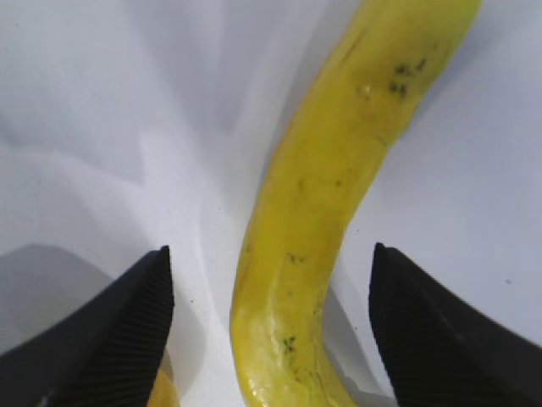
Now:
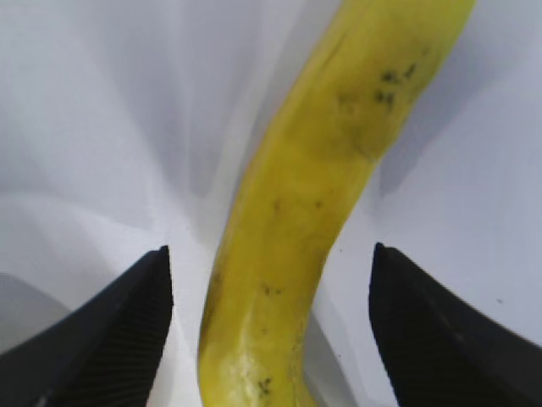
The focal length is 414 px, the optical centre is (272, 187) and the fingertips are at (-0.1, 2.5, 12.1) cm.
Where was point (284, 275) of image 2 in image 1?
[307, 246]
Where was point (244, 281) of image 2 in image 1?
[272, 250]
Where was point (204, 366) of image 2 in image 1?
[236, 326]
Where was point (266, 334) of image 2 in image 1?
[291, 296]
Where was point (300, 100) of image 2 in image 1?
[323, 90]
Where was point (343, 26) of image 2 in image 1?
[361, 24]
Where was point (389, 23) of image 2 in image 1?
[402, 21]
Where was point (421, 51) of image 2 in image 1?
[431, 46]
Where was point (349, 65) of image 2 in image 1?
[367, 59]
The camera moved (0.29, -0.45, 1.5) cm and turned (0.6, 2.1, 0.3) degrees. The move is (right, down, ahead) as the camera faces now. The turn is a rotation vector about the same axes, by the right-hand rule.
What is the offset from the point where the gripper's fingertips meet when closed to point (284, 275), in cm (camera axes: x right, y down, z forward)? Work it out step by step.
In image 1: (307, 246)
Lens distortion: small
Without the rotation = (307, 246) rotated by (-0.6, -2.1, -0.3) degrees = (292, 250)
Parallax in y = 250 - 275 = -25 px
Pixels from centre = 250 - 187 = 63 px
Depth = (focal length * move down - pixels from centre * move ahead) / parallax = (414 * (-0.45) - 63 * 1.5) / (-25) = (-186.3 - 94.5) / (-25) = -280.8 / (-25) = 11.2 cm
Right of the camera = (x - centre x) * depth / focal length = (284 - 272) * 11.2 / 414 = 0.3 cm
Down from the camera = (y - centre y) * depth / focal length = (275 - 187) * 11.2 / 414 = 2.4 cm
From the fingertips = (right, down, depth) - fingertips = (0.3, 2.4, 11.2) - (-0.1, 2.5, 12.1) = (0.4, -0.1, -0.9) cm
Would the fingertips close on that exact spot? yes
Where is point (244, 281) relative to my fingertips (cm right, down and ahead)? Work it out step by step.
In image 1: (272, 250)
Lens distortion: small
Without the rotation = (272, 250) rotated by (-0.6, -2.1, -0.3) degrees = (257, 255)
Parallax in y = 255 - 281 = -26 px
Pixels from centre = 255 - 187 = 68 px
Depth = (focal length * move down - pixels from centre * move ahead) / parallax = (414 * (-0.45) - 68 * 1.5) / (-26) = (-186.3 - 102) / (-26) = -288.3 / (-26) = 11.1 cm
Right of the camera = (x - centre x) * depth / focal length = (244 - 272) * 11.1 / 414 = -0.8 cm
Down from the camera = (y - centre y) * depth / focal length = (281 - 187) * 11.1 / 414 = 2.5 cm
From the fingertips = (right, down, depth) - fingertips = (-0.8, 2.5, 11.1) - (-0.1, 2.5, 12.1) = (-0.7, 0.0, -1.0) cm
Would the fingertips close on that exact spot? yes
